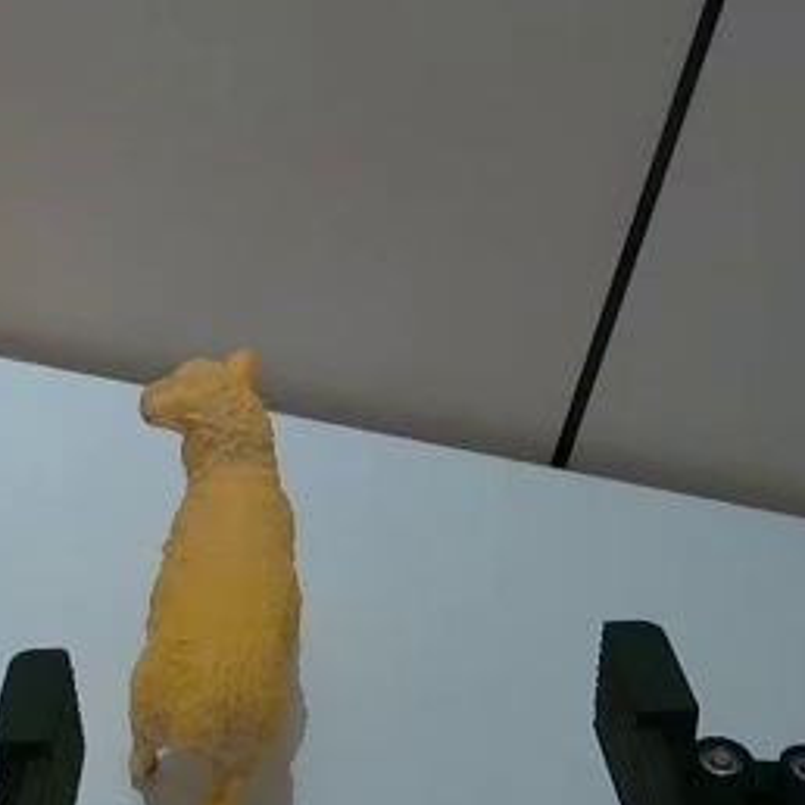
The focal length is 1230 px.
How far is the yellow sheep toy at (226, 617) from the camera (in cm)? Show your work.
Real size ≈ 2.7 cm
Endpoints: (150, 615), (296, 620)
Size in pixels = sqrt((296 - 150)^2 + (620 - 615)^2) = 146 px
Distance = focal length * real size / size in pixels = 1230 * 2.7 / 146 = 22.7 cm
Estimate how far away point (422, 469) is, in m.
0.340
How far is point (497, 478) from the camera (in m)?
0.341
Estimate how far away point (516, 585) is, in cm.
31.2
